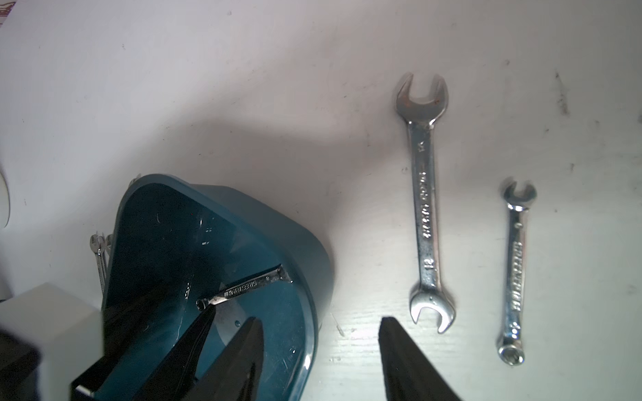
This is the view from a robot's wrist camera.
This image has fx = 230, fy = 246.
<question>Next, the distance between the point at (x=139, y=37) and the point at (x=481, y=387). (in centimetres) Round it. Spell it out.</question>
<answer>forty centimetres</answer>
<question>What distance separates the point at (x=476, y=296) from the point at (x=143, y=16) in centimetres? Round it. Spell it out.</question>
<answer>thirty-seven centimetres</answer>
<question>How far is it from the point at (x=389, y=63) over to the point at (x=166, y=373) in centimetres? Round it. Spell it out.</question>
<answer>twenty-two centimetres</answer>
<question>Could you check if the point at (x=574, y=278) is closer to the camera than 5 centimetres?</question>
<answer>no</answer>
<question>Of the point at (x=481, y=387) and the point at (x=139, y=37), which one is farther from the camera?</question>
<answer>the point at (x=139, y=37)</answer>
